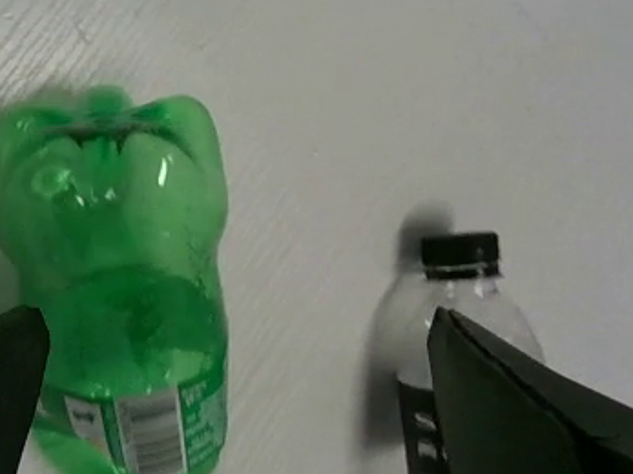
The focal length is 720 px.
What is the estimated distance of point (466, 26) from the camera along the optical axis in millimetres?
304

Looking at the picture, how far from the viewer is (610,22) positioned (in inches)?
14.24

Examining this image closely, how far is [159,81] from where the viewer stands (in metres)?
0.228

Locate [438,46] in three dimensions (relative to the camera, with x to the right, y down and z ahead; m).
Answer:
(0.050, -0.078, 0.298)

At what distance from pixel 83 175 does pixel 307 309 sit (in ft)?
0.453

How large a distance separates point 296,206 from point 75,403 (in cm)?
11.8

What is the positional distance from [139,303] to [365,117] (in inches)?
5.53

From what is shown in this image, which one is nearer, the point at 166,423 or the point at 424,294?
the point at 166,423

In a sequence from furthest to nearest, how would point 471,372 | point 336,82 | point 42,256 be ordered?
point 336,82
point 42,256
point 471,372

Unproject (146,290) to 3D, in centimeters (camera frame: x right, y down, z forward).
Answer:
(-4.1, 1.3, 17.2)

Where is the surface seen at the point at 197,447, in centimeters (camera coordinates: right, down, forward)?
(-3.2, 5.8, 19.2)

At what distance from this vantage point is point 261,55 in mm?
249

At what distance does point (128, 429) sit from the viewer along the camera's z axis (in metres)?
0.181

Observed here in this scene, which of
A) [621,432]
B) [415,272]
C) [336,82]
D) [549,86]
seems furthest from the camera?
[549,86]

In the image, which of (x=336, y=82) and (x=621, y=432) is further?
(x=336, y=82)

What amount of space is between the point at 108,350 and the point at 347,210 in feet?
0.436

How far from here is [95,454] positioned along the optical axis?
19.4cm

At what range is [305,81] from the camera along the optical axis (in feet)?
0.859

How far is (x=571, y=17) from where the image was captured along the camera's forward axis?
1.129 ft

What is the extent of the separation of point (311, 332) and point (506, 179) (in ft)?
0.402

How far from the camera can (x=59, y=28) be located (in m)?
0.206

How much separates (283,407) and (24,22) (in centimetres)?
16.9

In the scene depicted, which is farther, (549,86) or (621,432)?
(549,86)
